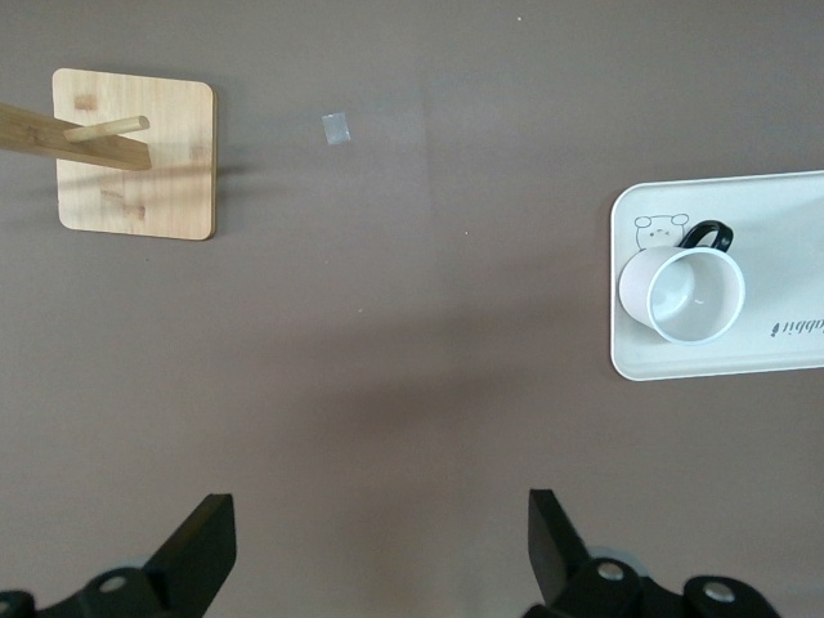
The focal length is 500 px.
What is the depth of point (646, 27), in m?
0.505
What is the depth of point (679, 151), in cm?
52.9
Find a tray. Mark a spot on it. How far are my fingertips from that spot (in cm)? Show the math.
Where the fingertips would meet: at (384, 503), depth ≈ 16.4 cm
Tray: at (774, 213), depth ≈ 54.1 cm
Forward = object depth - fingertip depth = 54.1 - 16.4 = 37.7 cm
Right of the fingertips ≈ 40.3 cm
Down from the fingertips ≈ -17.4 cm
Total distance = √(forward² + right² + down²) = √(37.7² + 40.3² + (-17.4)²) = 57.9 cm
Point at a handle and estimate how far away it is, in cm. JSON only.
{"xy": [702, 228], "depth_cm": 52.1}
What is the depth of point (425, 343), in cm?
56.5
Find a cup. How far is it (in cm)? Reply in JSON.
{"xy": [683, 290], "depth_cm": 55.8}
